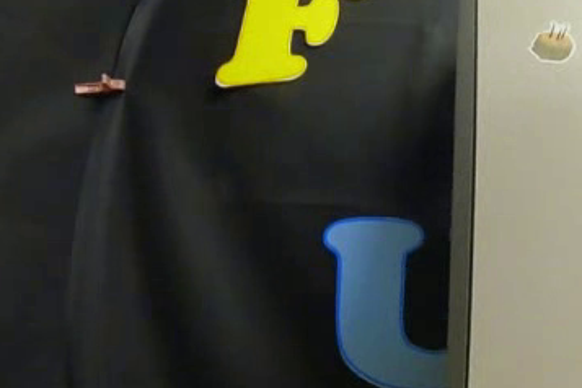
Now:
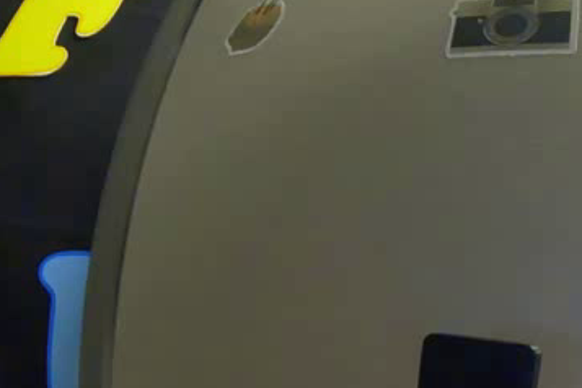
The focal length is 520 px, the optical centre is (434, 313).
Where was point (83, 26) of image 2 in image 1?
[312, 37]
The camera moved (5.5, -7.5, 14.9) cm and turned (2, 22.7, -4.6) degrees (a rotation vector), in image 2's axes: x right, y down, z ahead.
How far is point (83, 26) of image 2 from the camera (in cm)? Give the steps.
Match in image 1: (312, 37)
Lens distortion: too large to triangulate
Depth ≈ 53.4 cm
